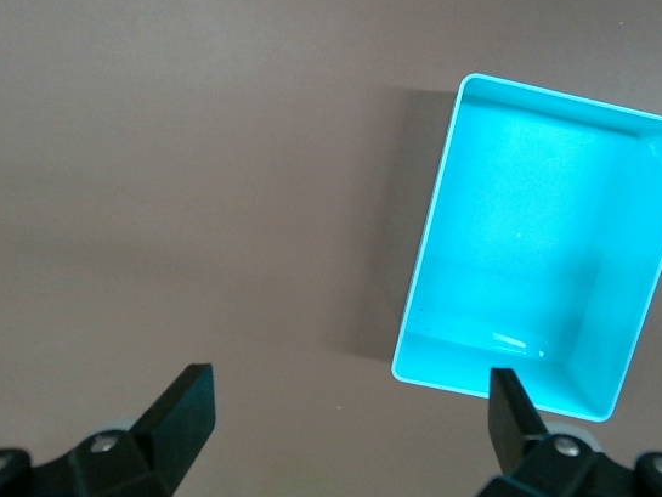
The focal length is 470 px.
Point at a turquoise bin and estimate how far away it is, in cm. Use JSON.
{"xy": [560, 192], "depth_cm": 55.6}
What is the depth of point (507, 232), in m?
0.566
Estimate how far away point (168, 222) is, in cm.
57.5
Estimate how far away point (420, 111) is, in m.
0.545
